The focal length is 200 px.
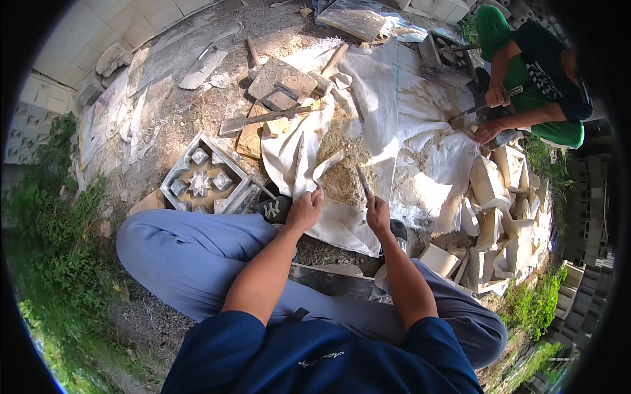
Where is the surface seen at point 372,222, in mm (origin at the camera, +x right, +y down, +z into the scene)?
(170, 51, 542)

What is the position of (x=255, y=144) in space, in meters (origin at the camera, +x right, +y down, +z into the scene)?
(-0.186, -0.196, 0.634)

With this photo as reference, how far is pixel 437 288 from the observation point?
0.432m

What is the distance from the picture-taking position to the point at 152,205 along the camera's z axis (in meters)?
0.598

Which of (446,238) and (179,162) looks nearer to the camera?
(179,162)

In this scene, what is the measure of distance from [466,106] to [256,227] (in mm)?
988

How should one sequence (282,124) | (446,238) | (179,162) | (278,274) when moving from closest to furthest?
(278,274), (179,162), (282,124), (446,238)

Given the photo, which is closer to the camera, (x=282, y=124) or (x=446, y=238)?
(x=282, y=124)

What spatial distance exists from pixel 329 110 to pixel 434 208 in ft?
1.741

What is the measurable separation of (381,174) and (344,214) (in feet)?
0.630

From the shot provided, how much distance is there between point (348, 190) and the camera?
65.2cm

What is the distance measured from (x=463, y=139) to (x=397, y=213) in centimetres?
46.4

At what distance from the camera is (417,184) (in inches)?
26.22

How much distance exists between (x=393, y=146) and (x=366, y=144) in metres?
0.095

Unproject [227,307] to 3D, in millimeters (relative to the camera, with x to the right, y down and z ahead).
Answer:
(-127, 156, 257)

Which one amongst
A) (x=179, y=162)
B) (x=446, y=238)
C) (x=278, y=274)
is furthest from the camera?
(x=446, y=238)

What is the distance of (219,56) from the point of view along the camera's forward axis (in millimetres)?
636

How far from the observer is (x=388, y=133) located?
0.639 m

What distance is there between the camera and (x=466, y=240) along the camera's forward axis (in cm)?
68.8

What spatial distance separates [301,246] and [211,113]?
1.936 feet

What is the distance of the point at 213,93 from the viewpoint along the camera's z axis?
0.639 metres

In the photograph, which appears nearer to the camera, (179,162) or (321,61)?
(179,162)

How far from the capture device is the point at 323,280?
0.545 meters
